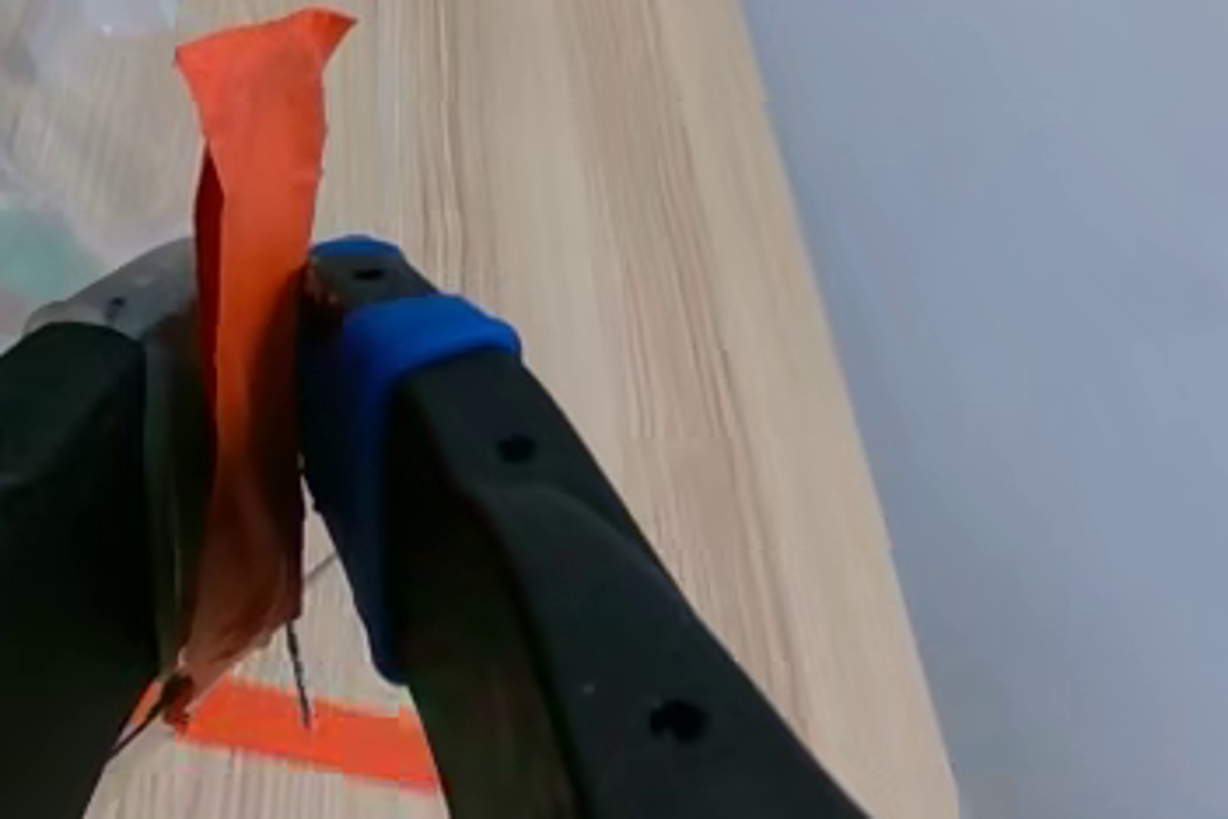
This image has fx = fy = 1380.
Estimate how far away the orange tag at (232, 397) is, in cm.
12.1
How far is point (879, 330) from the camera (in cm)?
100.4
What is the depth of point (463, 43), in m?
0.631
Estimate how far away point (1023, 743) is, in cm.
110.6
